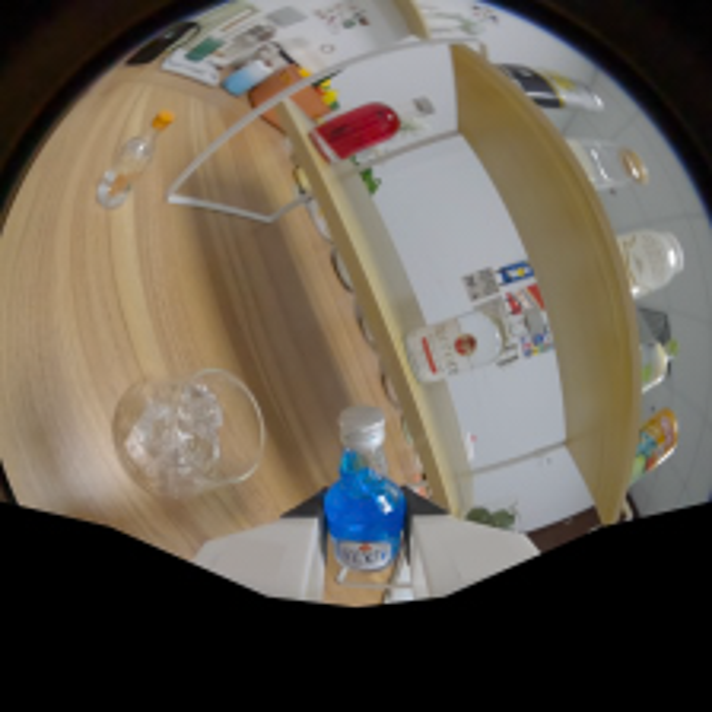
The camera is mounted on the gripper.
Sweeping the blue-liquid bottle at (363, 510) farther from the white bottle at (472, 338): fingers go on which side of the blue-liquid bottle at (363, 510), left or right, in the camera view? right
If you extend the line from the white bottle at (472, 338) through the blue-liquid bottle at (363, 510) beyond the blue-liquid bottle at (363, 510), does it keep heading right or left horizontally? left
